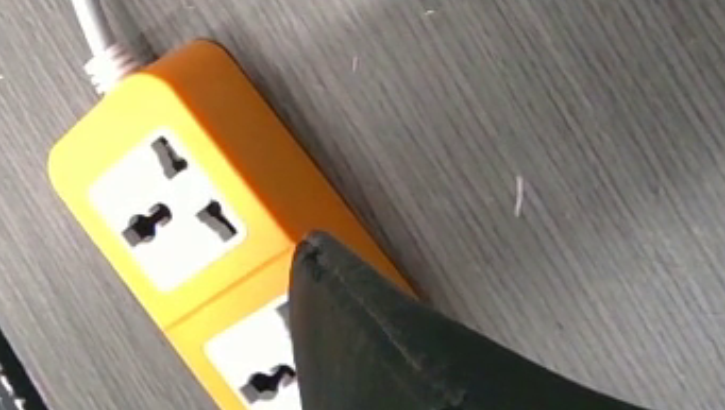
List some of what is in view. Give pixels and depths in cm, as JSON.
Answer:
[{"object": "orange socket strip", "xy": [215, 230], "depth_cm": 22.0}]

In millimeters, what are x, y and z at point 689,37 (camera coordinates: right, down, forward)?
(65, -35, 204)

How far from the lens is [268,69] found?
234mm

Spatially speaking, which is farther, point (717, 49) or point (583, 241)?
point (583, 241)

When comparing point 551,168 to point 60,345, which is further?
point 60,345

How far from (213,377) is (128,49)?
0.287 ft

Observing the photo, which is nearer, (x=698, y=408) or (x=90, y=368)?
(x=698, y=408)

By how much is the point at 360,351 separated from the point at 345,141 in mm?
139

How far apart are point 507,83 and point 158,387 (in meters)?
0.143

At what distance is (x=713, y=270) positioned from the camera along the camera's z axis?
0.725ft

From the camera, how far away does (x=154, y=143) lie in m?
0.216

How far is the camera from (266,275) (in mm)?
220

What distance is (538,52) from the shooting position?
21.4 centimetres

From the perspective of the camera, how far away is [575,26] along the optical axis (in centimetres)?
21.0

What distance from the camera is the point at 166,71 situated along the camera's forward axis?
0.213 meters

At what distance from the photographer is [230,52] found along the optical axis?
235 millimetres

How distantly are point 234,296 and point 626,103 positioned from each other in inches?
3.83

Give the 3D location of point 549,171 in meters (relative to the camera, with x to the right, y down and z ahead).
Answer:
(0.041, -0.008, 0.223)
